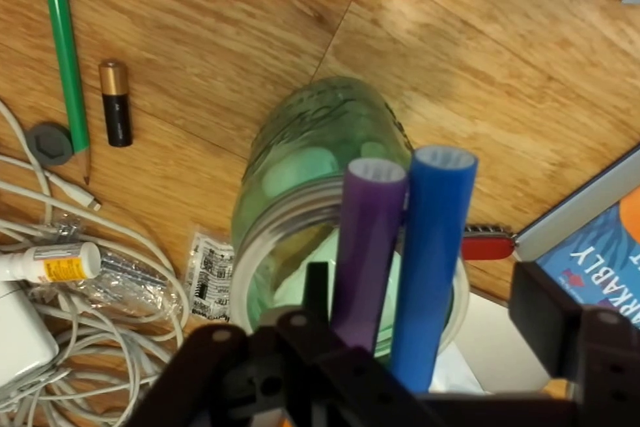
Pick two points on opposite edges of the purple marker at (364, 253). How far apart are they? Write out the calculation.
Real size ≈ 1.6 cm
Opposite edges: (337, 249), (392, 258)
Size in the image = √((392 − 337)² + (258 − 249)²) = 56 px
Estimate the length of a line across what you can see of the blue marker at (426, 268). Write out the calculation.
Real size ≈ 1.6 cm
Opposite edges: (402, 264), (455, 274)
Size in the image = √((455 − 402)² + (274 − 264)²) = 54 px
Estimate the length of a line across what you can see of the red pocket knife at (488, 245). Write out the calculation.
Real size ≈ 2.5 cm
Opposite edges: (488, 225), (488, 259)
Size in the image = 259 − 225 = 34 px
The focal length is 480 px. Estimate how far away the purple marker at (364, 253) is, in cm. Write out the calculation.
Depth = focal length × real size ÷ size in the image = 480 × 1.6 ÷ 56 = 13.7 cm
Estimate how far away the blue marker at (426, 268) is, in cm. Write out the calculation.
Depth = focal length × real size ÷ size in the image = 480 × 1.6 ÷ 54 = 14.2 cm
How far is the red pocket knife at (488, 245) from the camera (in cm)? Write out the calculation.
Depth = focal length × real size ÷ size in the image = 480 × 2.5 ÷ 34 = 35.3 cm
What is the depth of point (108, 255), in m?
0.338
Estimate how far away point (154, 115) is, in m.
0.299
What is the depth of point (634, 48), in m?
0.289
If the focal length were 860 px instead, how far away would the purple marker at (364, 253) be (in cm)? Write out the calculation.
Depth = focal length × real size ÷ size in the image = 860 × 1.6 ÷ 56 = 24.6 cm
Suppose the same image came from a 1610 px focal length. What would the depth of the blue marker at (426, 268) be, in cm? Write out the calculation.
Depth = focal length × real size ÷ size in the image = 1610 × 1.6 ÷ 54 = 47.7 cm
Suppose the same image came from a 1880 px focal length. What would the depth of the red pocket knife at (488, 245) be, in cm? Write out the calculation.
Depth = focal length × real size ÷ size in the image = 1880 × 2.5 ÷ 34 = 138.2 cm
